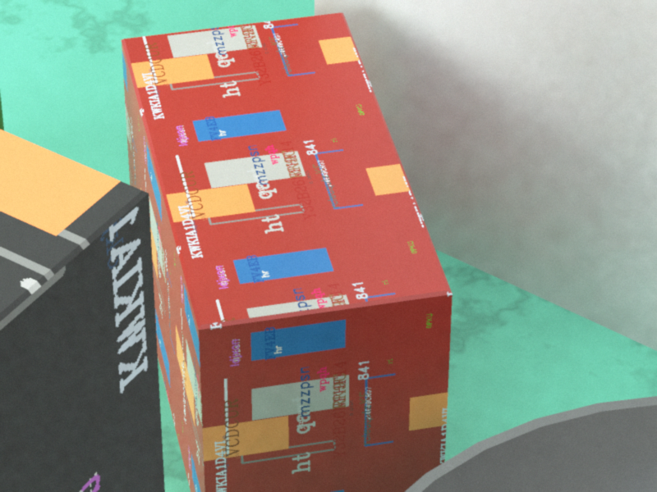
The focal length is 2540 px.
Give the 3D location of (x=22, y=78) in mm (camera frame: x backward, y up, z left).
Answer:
(-818, 54, 98)

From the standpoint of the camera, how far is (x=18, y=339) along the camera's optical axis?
0.438 m

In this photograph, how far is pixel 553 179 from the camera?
707 mm

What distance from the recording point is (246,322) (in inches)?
23.81

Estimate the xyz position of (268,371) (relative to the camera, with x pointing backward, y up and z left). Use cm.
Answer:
(-61.6, -3.0, 1.5)

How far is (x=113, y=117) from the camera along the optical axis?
80.2 cm

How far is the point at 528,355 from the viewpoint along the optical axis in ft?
2.350

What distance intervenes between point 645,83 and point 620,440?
10.6 cm

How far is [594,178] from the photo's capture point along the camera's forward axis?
69.7 cm

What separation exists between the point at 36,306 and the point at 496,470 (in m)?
0.191

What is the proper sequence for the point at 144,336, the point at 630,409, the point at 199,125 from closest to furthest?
the point at 144,336, the point at 630,409, the point at 199,125

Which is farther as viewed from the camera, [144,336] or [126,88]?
[126,88]

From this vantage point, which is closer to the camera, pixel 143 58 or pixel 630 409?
pixel 630 409

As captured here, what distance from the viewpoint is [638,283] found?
70.8cm

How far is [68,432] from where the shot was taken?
464 millimetres

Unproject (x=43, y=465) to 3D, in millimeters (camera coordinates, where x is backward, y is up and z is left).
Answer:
(-461, -40, 52)

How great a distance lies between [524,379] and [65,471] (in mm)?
261

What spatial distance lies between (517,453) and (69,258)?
7.48 inches

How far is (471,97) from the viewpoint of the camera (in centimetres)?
70.9

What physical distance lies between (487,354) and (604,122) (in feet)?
0.255

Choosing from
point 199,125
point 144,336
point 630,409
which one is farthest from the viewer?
point 199,125

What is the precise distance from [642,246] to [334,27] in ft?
0.341

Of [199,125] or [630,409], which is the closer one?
[630,409]
